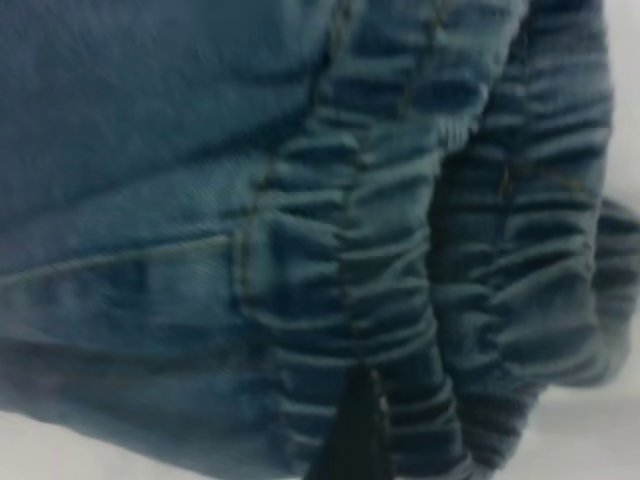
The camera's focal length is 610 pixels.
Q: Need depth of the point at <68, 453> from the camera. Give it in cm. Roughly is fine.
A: It's 18 cm away.
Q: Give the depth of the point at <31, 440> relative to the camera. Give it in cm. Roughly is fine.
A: About 18 cm from the camera.
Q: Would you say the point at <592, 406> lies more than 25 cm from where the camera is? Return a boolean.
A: false
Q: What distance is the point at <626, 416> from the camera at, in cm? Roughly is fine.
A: It's about 14 cm away.
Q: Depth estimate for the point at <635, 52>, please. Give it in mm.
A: 144 mm, roughly.
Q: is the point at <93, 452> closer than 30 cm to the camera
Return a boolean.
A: true
